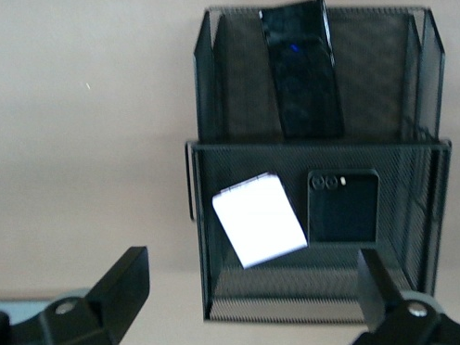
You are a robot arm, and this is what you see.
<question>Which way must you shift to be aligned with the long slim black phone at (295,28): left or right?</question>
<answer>right</answer>
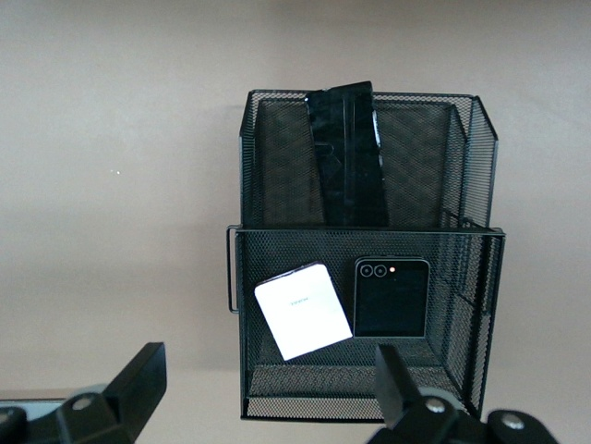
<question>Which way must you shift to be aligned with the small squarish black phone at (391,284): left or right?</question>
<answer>right</answer>
